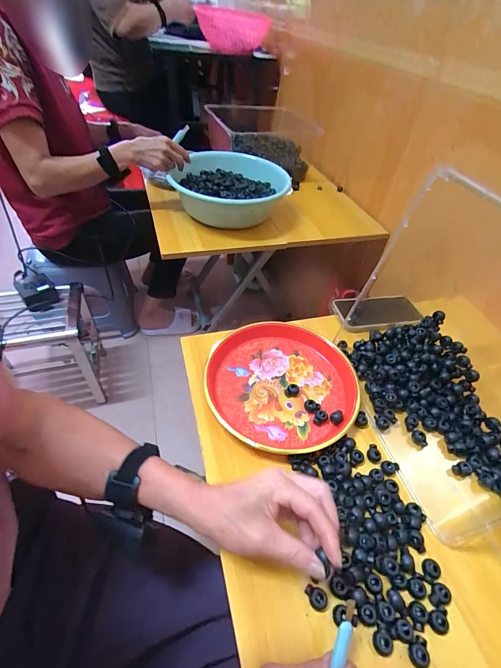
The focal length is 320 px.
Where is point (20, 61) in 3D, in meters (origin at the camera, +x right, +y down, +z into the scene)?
(-0.376, -0.446, 0.526)

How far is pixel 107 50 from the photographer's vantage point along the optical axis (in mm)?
974

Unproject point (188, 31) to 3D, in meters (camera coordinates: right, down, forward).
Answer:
(-0.165, -0.811, 0.861)

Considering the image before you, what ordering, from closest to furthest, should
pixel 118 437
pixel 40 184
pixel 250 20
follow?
pixel 118 437
pixel 40 184
pixel 250 20

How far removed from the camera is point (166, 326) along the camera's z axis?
1115 mm

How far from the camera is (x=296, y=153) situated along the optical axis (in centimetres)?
90.7

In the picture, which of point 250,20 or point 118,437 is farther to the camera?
point 250,20

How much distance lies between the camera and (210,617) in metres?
0.374

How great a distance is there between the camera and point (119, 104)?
43.65 inches

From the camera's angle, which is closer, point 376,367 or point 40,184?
point 376,367

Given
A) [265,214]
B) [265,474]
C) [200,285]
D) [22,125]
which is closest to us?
[265,474]

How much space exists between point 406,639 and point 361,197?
908 mm

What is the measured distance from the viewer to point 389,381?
1.554 feet

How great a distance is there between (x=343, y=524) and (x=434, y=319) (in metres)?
0.322

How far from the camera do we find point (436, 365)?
18.71 inches

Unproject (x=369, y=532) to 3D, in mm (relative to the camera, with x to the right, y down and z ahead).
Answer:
(129, 215, 349)

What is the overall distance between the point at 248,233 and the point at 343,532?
636 mm

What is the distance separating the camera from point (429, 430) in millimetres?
444

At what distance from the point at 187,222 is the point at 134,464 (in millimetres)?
570

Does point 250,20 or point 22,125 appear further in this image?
point 250,20

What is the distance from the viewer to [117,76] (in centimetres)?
102.8

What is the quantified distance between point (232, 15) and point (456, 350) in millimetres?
927

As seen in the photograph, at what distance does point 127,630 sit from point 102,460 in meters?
0.192
